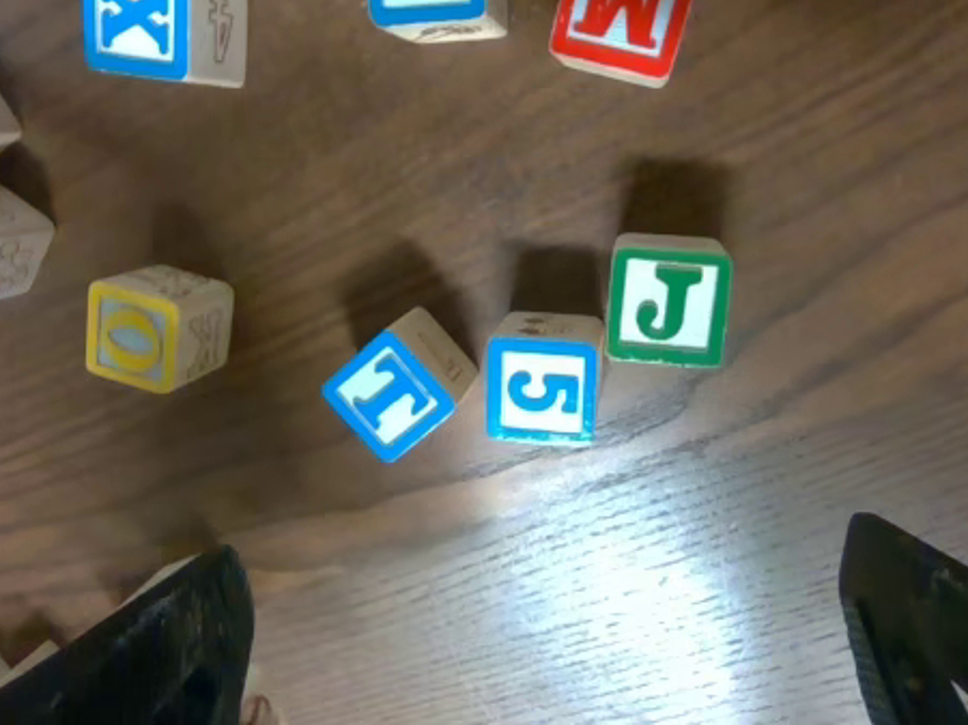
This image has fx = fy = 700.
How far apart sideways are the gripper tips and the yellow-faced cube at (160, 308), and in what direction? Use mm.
108 millimetres left

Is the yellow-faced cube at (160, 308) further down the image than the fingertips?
no

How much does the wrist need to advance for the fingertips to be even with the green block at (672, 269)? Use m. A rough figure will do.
0.10 metres

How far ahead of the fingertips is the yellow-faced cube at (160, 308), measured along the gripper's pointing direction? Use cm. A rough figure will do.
12 centimetres

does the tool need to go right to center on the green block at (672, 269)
yes

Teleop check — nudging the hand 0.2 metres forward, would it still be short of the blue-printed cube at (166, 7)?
no

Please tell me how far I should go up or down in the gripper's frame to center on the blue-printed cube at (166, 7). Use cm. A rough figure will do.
7 centimetres up

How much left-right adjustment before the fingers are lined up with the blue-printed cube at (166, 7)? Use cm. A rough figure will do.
9 centimetres left

